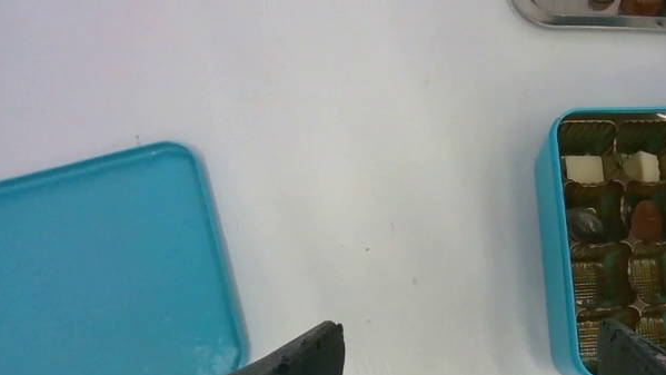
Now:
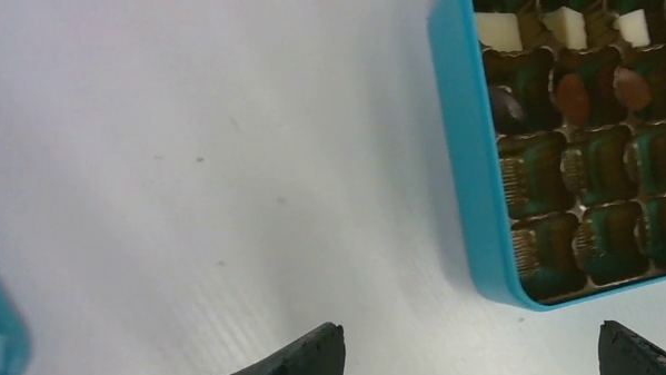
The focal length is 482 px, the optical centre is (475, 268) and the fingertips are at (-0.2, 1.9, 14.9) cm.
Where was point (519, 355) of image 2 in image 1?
out of view
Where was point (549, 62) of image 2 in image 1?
[621, 191]
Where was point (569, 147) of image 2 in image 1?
[644, 258]
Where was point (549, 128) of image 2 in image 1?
[618, 240]
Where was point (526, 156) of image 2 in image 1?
[605, 263]
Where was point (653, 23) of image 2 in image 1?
out of view
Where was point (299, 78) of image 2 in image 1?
[439, 200]
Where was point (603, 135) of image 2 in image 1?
out of view
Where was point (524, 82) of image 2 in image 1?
[606, 206]
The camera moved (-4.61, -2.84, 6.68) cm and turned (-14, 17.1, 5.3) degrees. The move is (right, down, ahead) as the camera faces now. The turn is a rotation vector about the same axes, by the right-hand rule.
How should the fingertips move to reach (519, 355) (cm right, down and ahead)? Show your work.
In image 1: out of view, so can't triangulate
Depth by eye ~ 30.1 cm
Right of the camera = (x - centre x) * depth / focal length = (519 - 475) * 30.1 / 482 = 2.7 cm
Down from the camera = (y - centre y) * depth / focal length = (355 - 268) * 30.1 / 482 = 5.4 cm
Offset = (right, down, depth) - fingertips = (2.7, 5.4, 30.1) - (-0.2, 1.9, 14.9) = (2.9, 3.5, 15.2) cm
Would closing now pinch that exact spot? no
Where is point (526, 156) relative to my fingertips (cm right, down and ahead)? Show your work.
In image 1: (605, 263)
Lens distortion: small
With the camera's turn undone = (605, 263) rotated by (14, -17.1, -5.3) degrees = (453, 139)
Disparity in x = 453 - 526 = -73 px
Pixels from centre = 453 - 475 = -22 px
Depth = (focal length * move right - pixels from centre * move ahead) / disparity = (482 * (-4.61) - (-22) * 6.68) / (-73) = (-2222.02 - (-146.96)) / (-73) = -2075.06 / (-73) = 28.4 cm
Right of the camera = (x - centre x) * depth / focal length = (526 - 475) * 28.4 / 482 = 3.0 cm
Down from the camera = (y - centre y) * depth / focal length = (156 - 268) * 28.4 / 482 = -6.6 cm
Offset = (right, down, depth) - fingertips = (3.0, -6.6, 28.4) - (-0.2, 1.9, 14.9) = (3.2, -8.5, 13.5) cm
Would closing now pinch that exact spot? no
